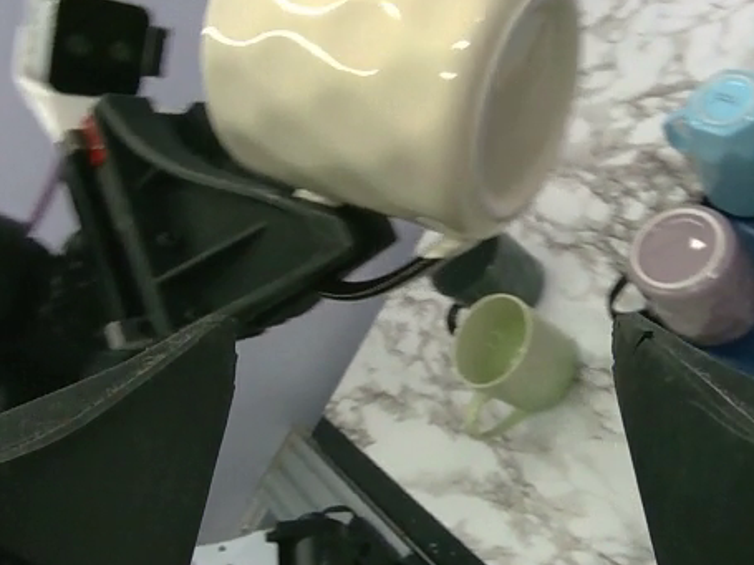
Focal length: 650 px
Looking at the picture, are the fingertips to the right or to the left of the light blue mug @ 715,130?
left
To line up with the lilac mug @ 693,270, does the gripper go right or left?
right
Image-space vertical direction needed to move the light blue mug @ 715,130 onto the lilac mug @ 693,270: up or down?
down
